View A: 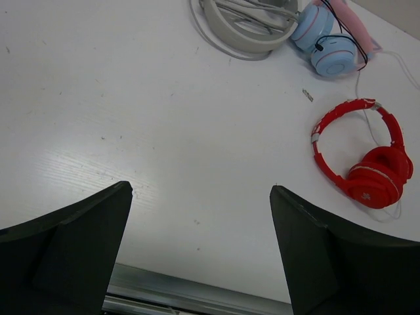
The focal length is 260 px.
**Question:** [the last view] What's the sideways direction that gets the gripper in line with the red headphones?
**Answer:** right

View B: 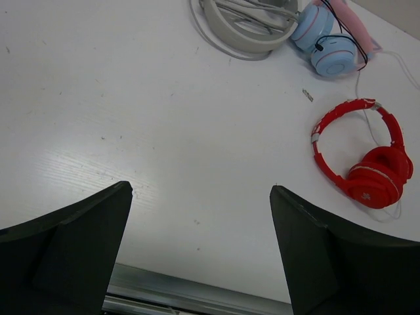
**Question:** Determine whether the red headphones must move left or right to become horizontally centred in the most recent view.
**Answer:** left

